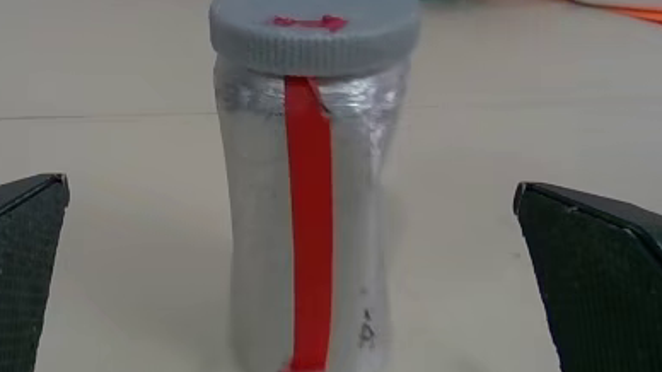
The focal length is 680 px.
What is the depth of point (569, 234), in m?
0.087
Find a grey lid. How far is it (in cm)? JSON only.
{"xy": [275, 24], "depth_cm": 14.3}
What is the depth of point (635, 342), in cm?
7.3
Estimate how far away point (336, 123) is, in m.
0.143
